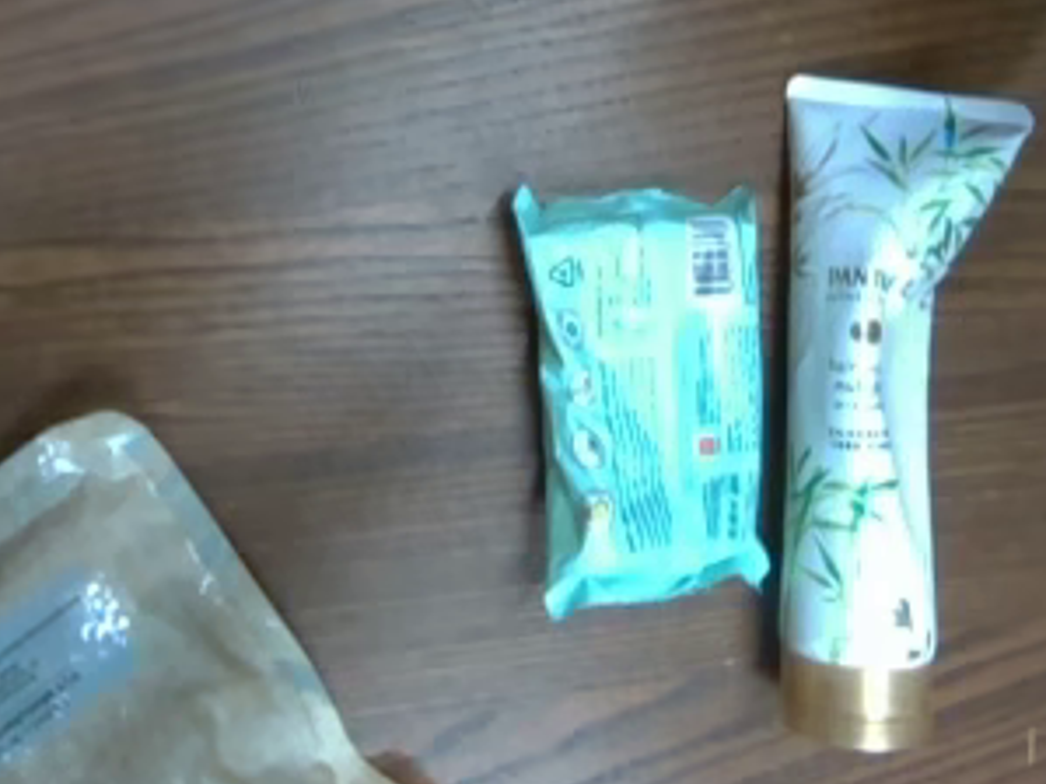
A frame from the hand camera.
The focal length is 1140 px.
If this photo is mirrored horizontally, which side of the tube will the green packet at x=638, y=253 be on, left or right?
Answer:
Right
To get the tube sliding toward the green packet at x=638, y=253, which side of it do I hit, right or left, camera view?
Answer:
Right
